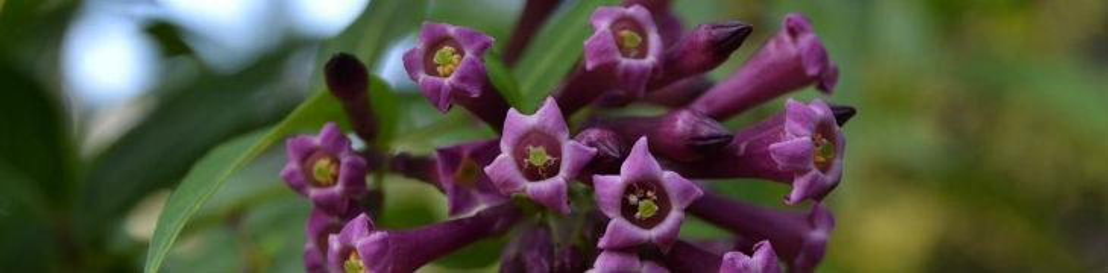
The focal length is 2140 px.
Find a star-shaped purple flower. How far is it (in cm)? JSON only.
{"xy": [539, 156], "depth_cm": 23.1}
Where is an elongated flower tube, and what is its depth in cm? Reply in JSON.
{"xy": [783, 152], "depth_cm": 23.7}
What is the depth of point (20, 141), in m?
0.310
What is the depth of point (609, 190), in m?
0.230
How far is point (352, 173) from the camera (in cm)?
24.7
